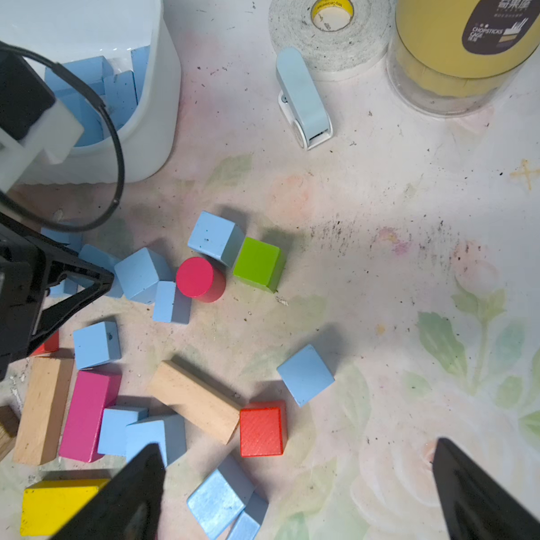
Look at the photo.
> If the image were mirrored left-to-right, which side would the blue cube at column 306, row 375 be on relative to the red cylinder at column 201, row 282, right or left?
Left
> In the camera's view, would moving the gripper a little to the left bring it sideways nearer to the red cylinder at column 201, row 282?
Yes
